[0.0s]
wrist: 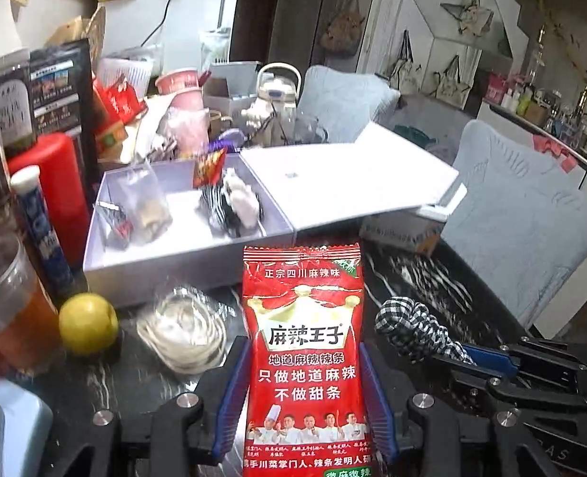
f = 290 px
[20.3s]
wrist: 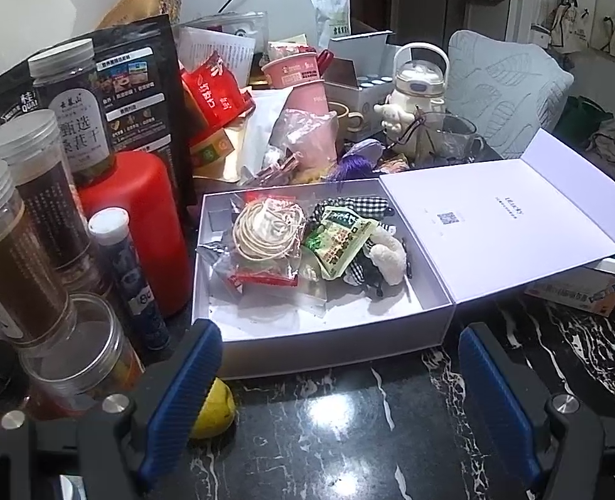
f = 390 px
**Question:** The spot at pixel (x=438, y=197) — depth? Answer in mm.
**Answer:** 428 millimetres.

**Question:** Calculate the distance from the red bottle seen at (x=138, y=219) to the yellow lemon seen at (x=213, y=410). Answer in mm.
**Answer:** 167 millimetres.

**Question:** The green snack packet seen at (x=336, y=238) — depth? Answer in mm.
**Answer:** 379 millimetres.

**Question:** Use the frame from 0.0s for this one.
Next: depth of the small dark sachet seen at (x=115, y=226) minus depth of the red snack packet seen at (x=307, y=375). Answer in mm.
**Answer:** 215 millimetres.

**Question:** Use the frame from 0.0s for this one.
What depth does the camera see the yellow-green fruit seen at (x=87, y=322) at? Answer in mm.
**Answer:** 193 millimetres.

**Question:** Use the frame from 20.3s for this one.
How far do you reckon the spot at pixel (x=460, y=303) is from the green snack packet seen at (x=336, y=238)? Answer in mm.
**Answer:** 137 millimetres.

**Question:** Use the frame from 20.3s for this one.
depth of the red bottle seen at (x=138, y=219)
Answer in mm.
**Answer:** 305 millimetres.

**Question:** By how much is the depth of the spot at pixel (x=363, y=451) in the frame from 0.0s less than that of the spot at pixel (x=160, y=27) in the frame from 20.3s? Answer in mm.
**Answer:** 263 millimetres.

